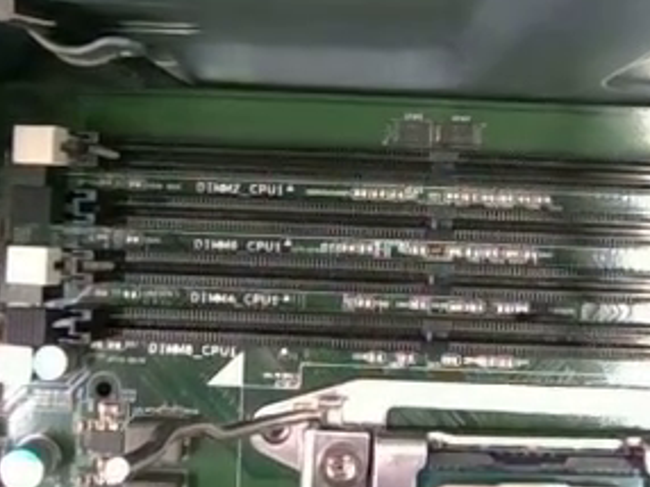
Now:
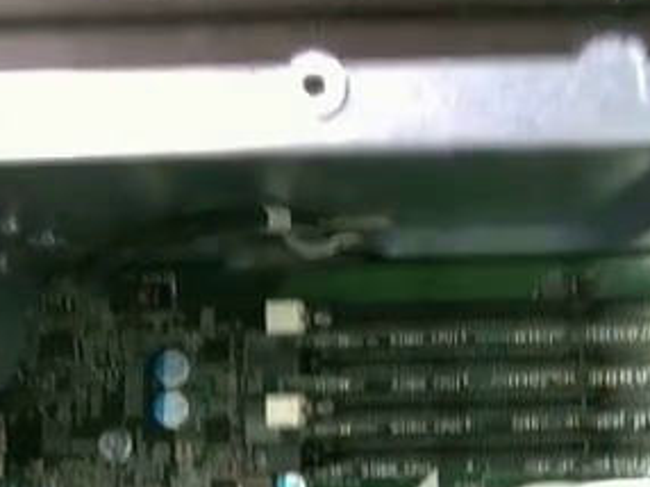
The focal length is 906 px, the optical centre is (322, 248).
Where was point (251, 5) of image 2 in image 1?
out of view
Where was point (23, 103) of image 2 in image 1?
out of view
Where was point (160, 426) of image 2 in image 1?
out of view
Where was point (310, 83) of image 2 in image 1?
out of view
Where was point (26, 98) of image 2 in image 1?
out of view
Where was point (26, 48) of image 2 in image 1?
out of view
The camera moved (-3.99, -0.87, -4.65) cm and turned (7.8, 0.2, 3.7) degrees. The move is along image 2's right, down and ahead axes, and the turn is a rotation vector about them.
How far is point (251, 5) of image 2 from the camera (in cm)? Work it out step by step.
In image 1: out of view, so can't triangulate
Depth ≈ 6.8 cm
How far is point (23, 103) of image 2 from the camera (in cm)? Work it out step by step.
In image 1: out of view, so can't triangulate
Depth ≈ 6.8 cm
